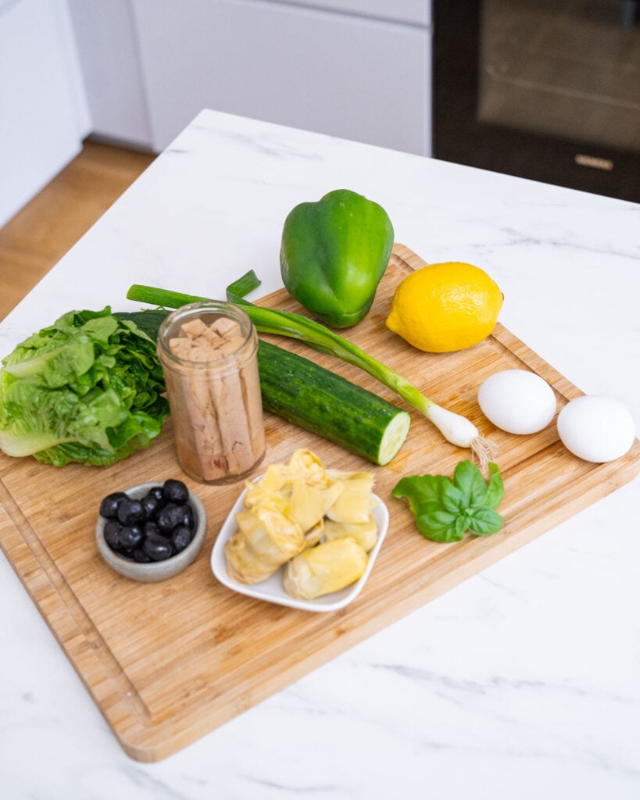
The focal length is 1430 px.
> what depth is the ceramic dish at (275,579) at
0.928 meters
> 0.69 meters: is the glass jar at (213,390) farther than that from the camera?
yes
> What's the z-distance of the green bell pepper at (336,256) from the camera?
1.064 meters
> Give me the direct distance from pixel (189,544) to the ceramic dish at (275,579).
0.062 meters
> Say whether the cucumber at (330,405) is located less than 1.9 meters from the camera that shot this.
yes
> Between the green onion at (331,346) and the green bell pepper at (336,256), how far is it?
0.068 meters
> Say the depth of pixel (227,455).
0.988 meters
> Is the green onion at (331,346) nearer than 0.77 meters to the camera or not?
no
